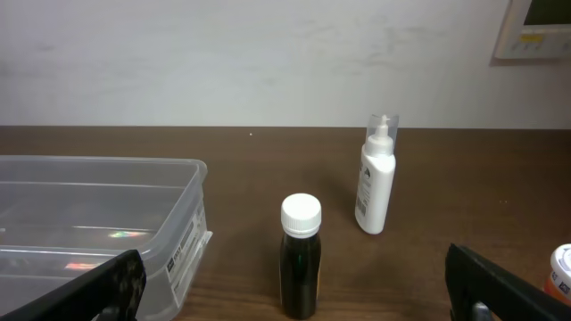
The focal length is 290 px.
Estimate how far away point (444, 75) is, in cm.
55.1
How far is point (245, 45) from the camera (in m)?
0.555
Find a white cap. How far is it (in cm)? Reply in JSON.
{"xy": [302, 214], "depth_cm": 20.6}
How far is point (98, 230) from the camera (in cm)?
35.6
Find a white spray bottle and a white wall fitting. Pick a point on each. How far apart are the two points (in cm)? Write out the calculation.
White spray bottle: at (376, 176), depth ≈ 29.8 cm
White wall fitting: at (540, 26), depth ≈ 48.5 cm
Difference across the image ≈ 41.6 cm
Depth difference = 48.5 − 29.8 = 18.7 cm
Distance = √(difference across the image² + depth difference²) = √(41.6² + 18.7²) = 45.6 cm
